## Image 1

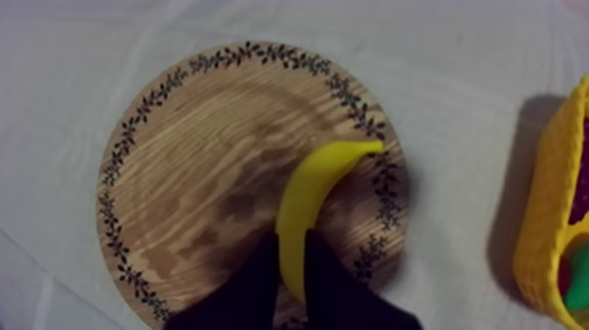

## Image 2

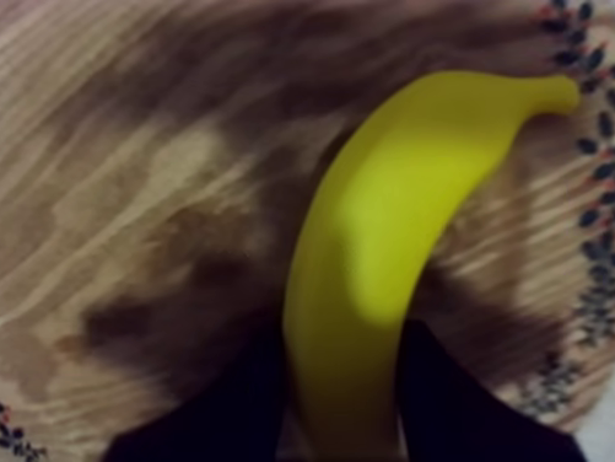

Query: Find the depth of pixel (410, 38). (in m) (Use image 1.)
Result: Approximately 0.323 metres.
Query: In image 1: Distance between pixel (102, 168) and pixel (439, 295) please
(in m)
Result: Approximately 0.347 metres.
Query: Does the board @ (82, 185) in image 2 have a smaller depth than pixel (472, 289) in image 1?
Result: Yes.
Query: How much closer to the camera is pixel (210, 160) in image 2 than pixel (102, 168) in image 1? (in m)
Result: 0.166 metres.
